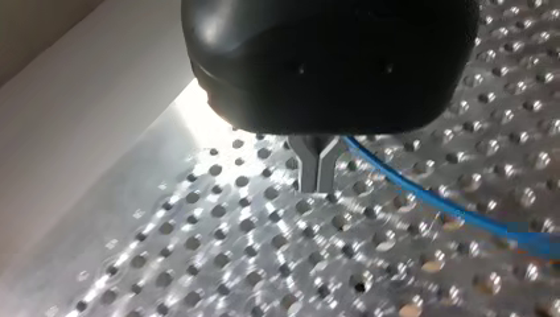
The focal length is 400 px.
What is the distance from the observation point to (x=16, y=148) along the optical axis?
158.8 cm

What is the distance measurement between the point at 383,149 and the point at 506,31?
103 mm

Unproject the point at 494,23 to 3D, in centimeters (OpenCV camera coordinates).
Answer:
(11.9, -8.4, 22.9)

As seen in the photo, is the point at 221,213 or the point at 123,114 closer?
the point at 221,213

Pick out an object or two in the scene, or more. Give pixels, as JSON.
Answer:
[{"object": "blue cable", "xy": [423, 198]}]

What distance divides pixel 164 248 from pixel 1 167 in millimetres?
1676

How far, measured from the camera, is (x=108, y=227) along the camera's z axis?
21.8cm

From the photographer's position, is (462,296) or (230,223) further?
(230,223)

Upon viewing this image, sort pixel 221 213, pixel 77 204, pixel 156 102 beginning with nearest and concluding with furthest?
pixel 221 213 → pixel 77 204 → pixel 156 102

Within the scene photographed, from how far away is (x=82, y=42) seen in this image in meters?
2.024

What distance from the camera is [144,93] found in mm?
1565

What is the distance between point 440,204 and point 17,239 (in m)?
1.416

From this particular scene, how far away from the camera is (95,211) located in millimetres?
228

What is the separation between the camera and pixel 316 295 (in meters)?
0.162

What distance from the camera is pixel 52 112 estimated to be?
1684mm

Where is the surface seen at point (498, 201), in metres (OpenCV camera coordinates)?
(0.087, 0.012, 0.164)

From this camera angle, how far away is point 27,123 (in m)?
1.687

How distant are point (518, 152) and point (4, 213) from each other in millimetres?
1578
